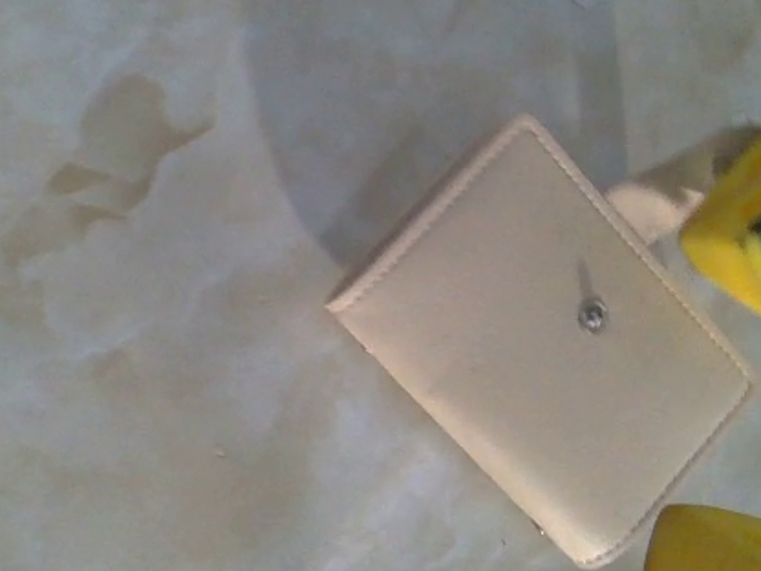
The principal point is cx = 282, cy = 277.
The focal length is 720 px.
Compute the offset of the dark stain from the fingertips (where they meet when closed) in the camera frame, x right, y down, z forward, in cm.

(-4.7, -6.4, 9.1)

